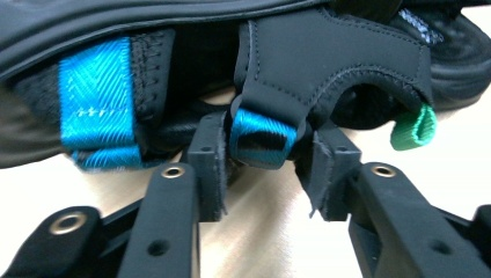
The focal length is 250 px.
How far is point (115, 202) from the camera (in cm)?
12.2
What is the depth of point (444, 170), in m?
0.135
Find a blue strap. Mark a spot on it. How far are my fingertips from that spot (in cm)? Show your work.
Where the fingertips would meet: pixel (256, 128), depth ≈ 10.8 cm
Blue strap: pixel (96, 85), depth ≈ 9.3 cm
Forward = object depth − fingertip depth = 9.3 − 10.8 = -1.5 cm
Right of the fingertips ≈ -6.0 cm
Down from the fingertips ≈ -1.5 cm
Distance = √(forward² + right² + down²) = √((-1.5)² + (-6.0)² + (-1.5)²) = 6.4 cm
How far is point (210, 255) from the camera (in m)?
0.111
